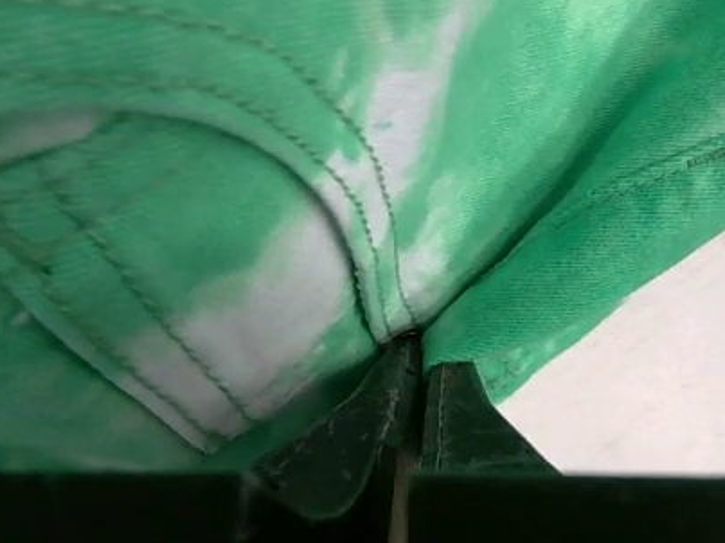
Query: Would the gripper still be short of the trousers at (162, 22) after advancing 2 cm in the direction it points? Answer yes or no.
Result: no
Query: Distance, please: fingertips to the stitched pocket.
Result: 6.5 cm
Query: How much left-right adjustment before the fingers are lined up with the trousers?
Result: left: 3.6 cm
